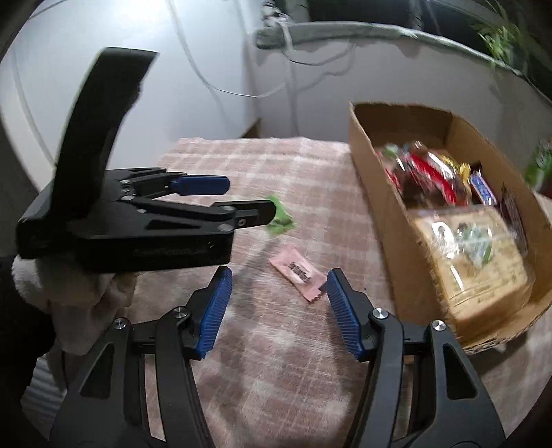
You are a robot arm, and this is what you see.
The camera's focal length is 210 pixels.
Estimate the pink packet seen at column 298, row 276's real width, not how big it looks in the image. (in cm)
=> 2 cm.
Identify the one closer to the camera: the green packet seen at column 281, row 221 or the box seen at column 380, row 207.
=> The box.
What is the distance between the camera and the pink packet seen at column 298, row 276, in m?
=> 0.16 m.
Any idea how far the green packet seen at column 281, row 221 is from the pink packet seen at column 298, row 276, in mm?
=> 59 mm.
